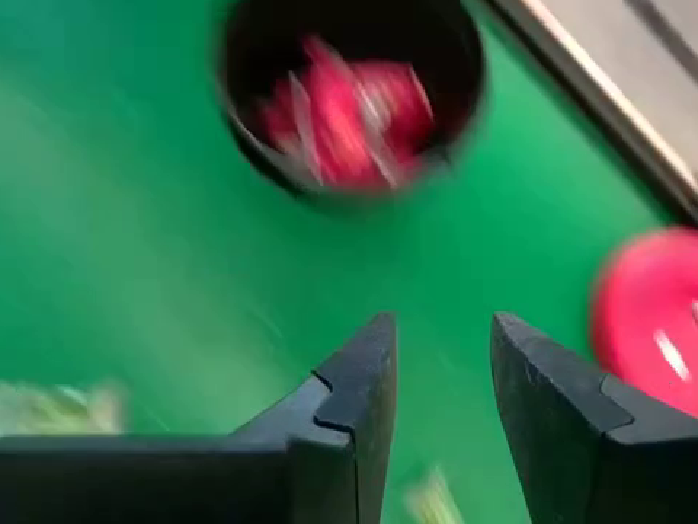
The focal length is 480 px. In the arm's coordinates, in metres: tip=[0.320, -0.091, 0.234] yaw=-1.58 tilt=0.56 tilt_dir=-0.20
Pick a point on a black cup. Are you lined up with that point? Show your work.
Black cup: pixel (418, 34)
Where the gripper would land: (388, 347)
Offset right in the image ≈ 0.011 m
Offset up in the image ≈ 0.199 m
Image right, in the arm's axes = (cos(yaw), sin(yaw)) = (cos(-1.58), sin(-1.58)) = (-0.009, -1.000)
Image up, in the arm's axes = (-sin(yaw), cos(yaw)) = (1.000, -0.009)
Move = offset right × image right + offset up × image up = 0.011 × (-0.009, -1.000) + 0.199 × (1.000, -0.009) = (0.199, -0.013) m
Goal = tip + move = (0.320, -0.091) + (0.199, -0.013) = (0.519, -0.104) m
Length of the move = √(0.199² + (-0.013)²) = 0.199 m
Lined up (within 0.02 m)? 0.199 ≥ 0.02, so no
